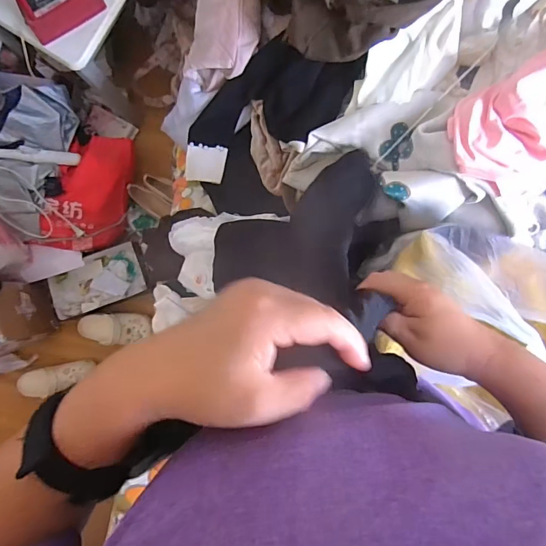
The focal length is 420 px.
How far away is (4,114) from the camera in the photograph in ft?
3.73

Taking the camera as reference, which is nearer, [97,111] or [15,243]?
[15,243]

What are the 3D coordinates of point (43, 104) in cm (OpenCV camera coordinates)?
(-62.2, -45.9, 110.6)

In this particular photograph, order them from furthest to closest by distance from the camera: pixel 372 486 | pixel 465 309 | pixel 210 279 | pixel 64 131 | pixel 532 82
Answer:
pixel 64 131 > pixel 210 279 > pixel 532 82 > pixel 465 309 > pixel 372 486

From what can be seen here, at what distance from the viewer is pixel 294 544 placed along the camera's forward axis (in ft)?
0.56

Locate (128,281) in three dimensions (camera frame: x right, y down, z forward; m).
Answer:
(-0.451, 0.025, 1.298)

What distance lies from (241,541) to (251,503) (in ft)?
0.05

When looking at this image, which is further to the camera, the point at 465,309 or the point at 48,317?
the point at 48,317

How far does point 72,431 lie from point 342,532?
0.494 feet

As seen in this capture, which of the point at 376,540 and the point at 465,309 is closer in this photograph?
the point at 376,540

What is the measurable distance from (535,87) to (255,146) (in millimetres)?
473

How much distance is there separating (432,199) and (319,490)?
584mm

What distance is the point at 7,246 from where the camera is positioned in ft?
3.85

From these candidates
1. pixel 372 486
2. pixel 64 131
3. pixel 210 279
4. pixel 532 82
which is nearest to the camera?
pixel 372 486

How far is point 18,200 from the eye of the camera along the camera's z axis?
1162 mm

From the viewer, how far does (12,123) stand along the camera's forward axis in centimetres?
110.9

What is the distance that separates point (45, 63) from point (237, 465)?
1.44m

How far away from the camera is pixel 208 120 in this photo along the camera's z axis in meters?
0.83

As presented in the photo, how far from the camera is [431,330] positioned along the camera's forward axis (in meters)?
0.34

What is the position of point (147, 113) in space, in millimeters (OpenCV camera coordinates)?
(-414, -527, 1339)

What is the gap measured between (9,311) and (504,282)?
3.901 feet

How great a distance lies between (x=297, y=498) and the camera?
0.19 metres

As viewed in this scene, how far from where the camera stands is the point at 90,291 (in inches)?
51.92
